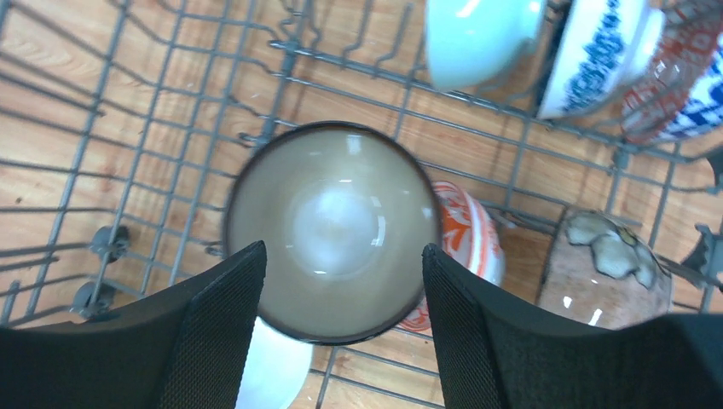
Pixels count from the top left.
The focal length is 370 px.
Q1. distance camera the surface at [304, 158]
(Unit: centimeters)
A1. Somewhere near 18.9 cm.

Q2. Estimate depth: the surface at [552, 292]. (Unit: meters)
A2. Close to 0.215 m.

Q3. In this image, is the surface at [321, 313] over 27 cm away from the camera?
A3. No

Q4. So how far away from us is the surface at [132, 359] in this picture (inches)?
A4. 2.4 in or so.

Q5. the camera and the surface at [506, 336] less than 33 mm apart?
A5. No

